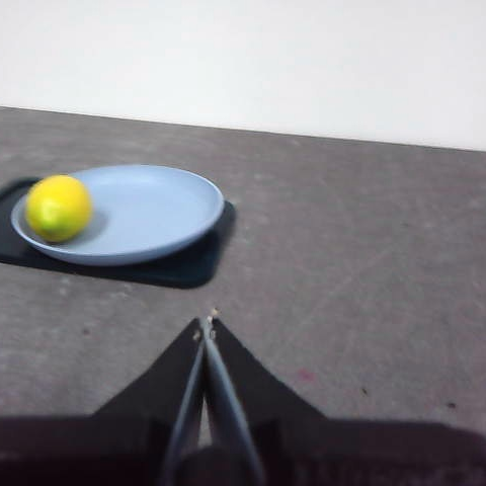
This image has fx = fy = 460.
Operator: For my lab report, what is the width of the lemon located at (x=59, y=207) (cm)?
Robot: Around 5.8cm across.
Operator: distance camera the plate located at (x=152, y=218)
(Unit: cm)
Robot: 46.3cm or so.
Operator: Estimate, in the real 3D scene, the distance from the lemon located at (x=59, y=207) to the plate located at (x=152, y=218). (Unit: cm)
Robot: Around 10.0cm.
